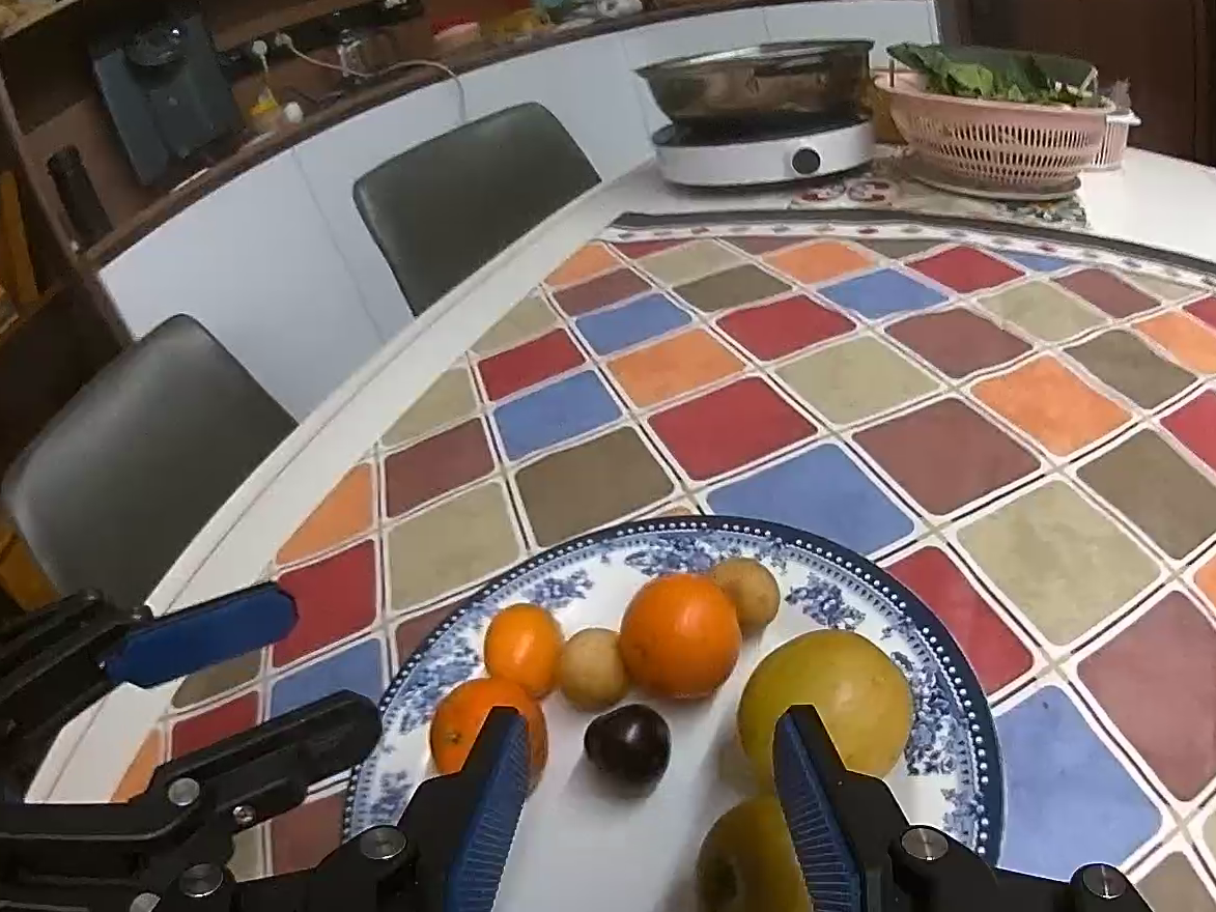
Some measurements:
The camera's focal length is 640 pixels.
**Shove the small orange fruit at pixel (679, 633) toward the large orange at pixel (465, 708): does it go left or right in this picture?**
left

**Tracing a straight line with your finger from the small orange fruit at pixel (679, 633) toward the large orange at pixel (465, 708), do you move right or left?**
left

